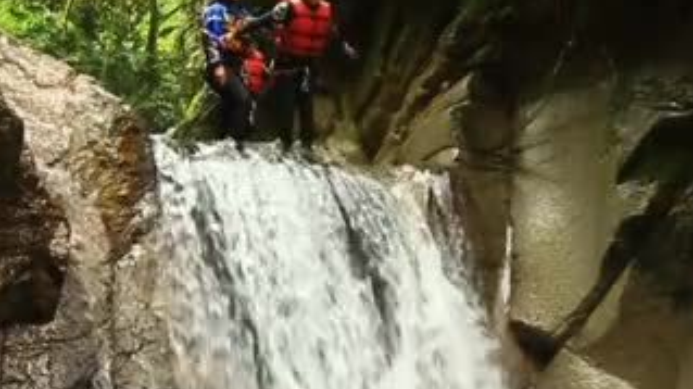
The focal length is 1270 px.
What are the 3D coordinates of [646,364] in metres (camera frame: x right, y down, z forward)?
(2.08, 1.18, 8.63)

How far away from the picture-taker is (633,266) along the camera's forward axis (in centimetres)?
882

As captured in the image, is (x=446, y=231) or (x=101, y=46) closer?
(x=446, y=231)

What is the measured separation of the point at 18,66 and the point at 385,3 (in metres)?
3.60

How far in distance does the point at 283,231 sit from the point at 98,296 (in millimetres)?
1669

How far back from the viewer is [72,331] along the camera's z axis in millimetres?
7614

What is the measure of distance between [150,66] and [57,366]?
10761 millimetres

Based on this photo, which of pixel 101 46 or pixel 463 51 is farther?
pixel 101 46

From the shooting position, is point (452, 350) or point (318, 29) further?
point (318, 29)

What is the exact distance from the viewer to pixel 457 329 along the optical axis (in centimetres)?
944

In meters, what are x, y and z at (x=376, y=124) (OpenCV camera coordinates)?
(0.28, -0.62, 11.40)

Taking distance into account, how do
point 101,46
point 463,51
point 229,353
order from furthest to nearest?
point 101,46, point 463,51, point 229,353

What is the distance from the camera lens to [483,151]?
9982mm

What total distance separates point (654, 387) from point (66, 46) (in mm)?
11766

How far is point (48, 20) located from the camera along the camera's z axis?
1874 cm

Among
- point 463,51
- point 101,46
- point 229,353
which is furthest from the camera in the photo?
point 101,46

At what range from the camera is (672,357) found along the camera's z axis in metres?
8.61

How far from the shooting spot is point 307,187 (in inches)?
375

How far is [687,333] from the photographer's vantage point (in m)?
8.60

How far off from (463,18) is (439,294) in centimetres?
239

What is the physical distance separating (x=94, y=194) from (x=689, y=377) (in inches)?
166

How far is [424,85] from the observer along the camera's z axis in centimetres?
1072

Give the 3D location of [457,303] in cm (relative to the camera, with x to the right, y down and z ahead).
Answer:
(84, 82, 955)
